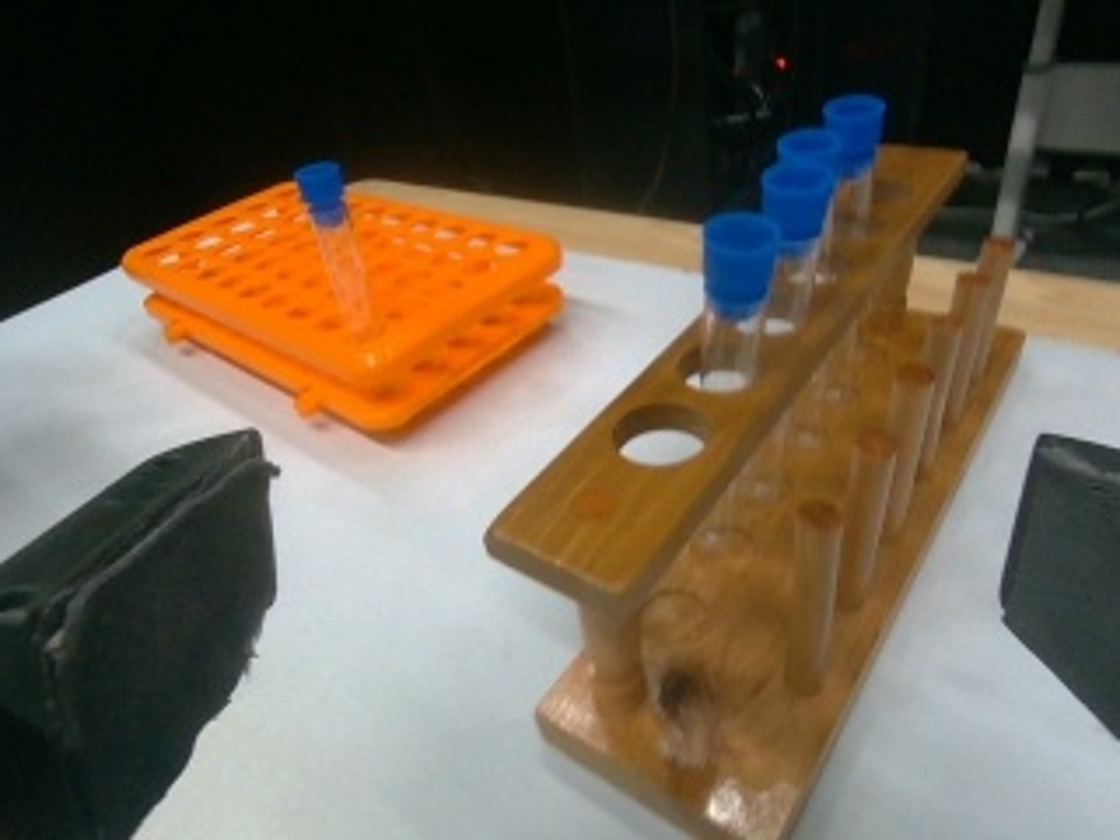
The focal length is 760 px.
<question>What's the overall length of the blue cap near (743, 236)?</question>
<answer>approx. 2.2 centimetres</answer>
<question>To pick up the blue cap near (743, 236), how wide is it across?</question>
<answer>approx. 1.4 centimetres</answer>
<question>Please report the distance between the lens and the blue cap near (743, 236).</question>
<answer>approx. 16.7 centimetres</answer>
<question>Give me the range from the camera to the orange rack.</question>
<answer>approx. 33.1 centimetres</answer>
